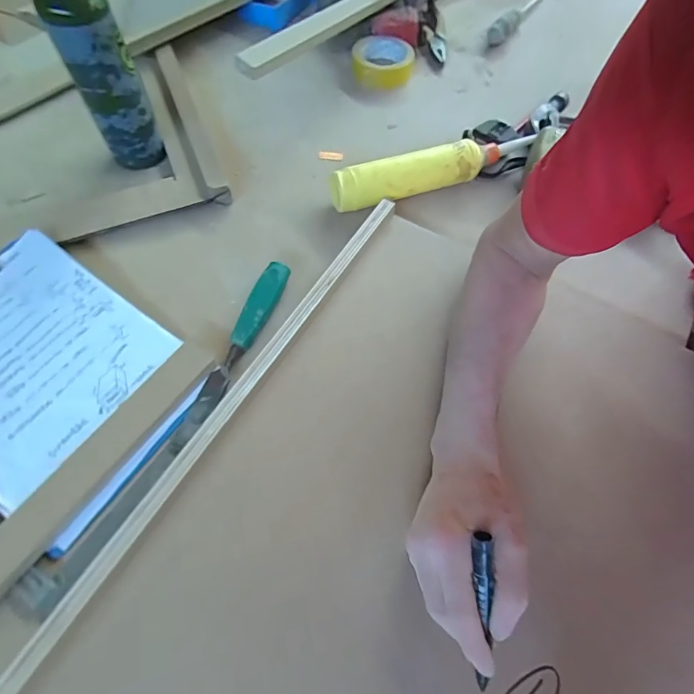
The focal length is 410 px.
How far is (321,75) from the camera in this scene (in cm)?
66.9

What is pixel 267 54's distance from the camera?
53.5cm

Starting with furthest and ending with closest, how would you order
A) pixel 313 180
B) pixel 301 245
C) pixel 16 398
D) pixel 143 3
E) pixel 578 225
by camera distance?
pixel 143 3 > pixel 313 180 > pixel 301 245 > pixel 16 398 > pixel 578 225

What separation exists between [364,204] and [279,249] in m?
0.13

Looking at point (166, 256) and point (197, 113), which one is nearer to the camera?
point (166, 256)

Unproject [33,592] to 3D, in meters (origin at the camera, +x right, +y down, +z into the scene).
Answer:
(-0.260, 0.204, 0.339)

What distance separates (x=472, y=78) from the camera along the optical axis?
2.340ft

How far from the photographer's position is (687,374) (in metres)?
0.46

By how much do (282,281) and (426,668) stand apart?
15.45 inches

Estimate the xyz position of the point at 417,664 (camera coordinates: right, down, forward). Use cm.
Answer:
(5.8, 26.0, 33.5)

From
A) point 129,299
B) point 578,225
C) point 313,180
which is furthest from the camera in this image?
point 313,180

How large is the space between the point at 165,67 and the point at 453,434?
691mm

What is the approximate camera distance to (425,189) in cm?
55.6

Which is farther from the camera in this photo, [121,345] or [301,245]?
[301,245]

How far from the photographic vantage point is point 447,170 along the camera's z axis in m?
0.54

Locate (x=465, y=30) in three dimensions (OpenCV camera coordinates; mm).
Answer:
(219, -584, 753)

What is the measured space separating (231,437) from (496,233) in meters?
0.33

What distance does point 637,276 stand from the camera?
0.51 metres

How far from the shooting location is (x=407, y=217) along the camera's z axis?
539mm

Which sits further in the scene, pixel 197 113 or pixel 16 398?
pixel 197 113

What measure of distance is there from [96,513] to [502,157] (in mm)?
661

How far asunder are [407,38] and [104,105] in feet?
1.71

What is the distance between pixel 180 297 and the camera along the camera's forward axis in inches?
18.82
